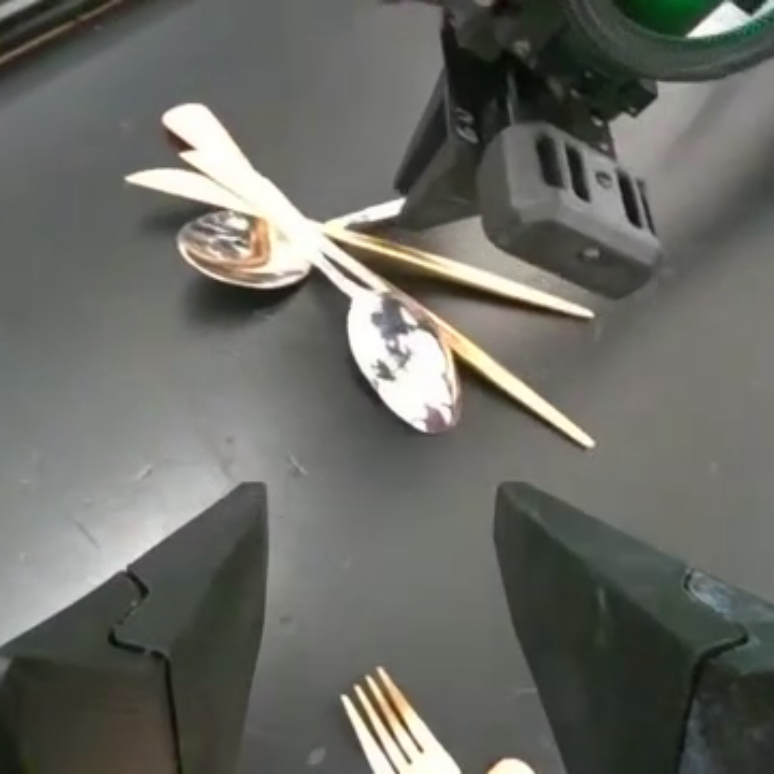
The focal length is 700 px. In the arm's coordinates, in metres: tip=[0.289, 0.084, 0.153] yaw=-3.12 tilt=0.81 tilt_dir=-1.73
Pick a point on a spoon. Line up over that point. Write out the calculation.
Spoon: at (403, 355)
Going straight down, the gripper lands at: (270, 636)
Offset right in the image: about 0.052 m
Offset up in the image: about 0.113 m
Image right, in the arm's axes = (cos(yaw), sin(yaw)) = (cos(-3.12), sin(-3.12)) = (-1.000, -0.022)
Image up, in the arm's axes = (-sin(yaw), cos(yaw)) = (0.022, -1.000)
Move = offset right * image right + offset up * image up = 0.052 * (-1.000, -0.022) + 0.113 * (0.022, -1.000) = (-0.050, -0.114) m
New position = tip + move = (0.289, 0.084) + (-0.050, -0.114) = (0.239, -0.030) m
Distance to move = sqrt((-0.050)^2 + (-0.114)^2) = 0.124 m
Lined up already (within 0.02 m)? 0.124 >= 0.02, so no
